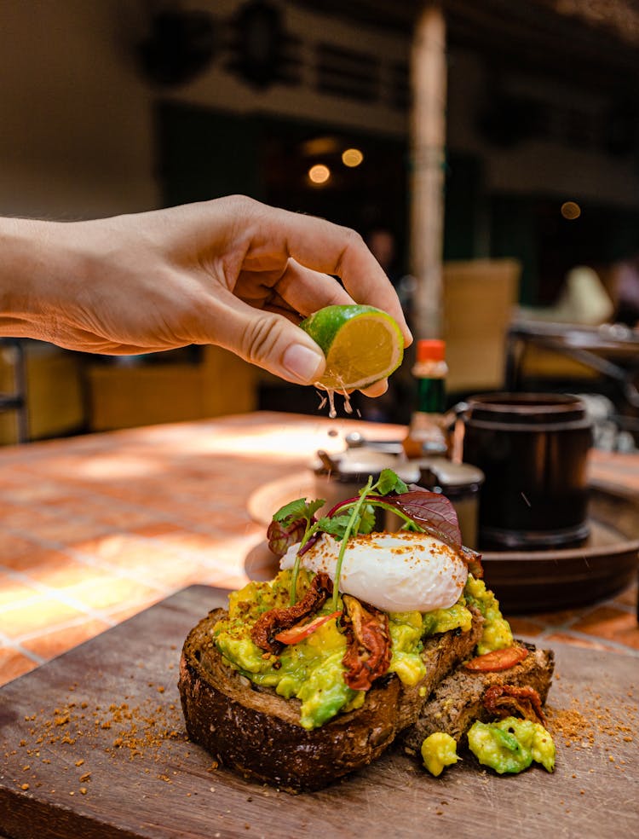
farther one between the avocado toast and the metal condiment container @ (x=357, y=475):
The metal condiment container
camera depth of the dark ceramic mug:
60.5 cm
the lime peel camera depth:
42.6 cm
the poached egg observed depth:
42.5 cm
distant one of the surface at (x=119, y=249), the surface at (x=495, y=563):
The surface at (x=495, y=563)
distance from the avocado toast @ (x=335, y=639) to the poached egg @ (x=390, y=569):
3.2 cm
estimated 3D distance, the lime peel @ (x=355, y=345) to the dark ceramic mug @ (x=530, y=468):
20.8 cm
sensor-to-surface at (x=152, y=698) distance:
46.5 cm
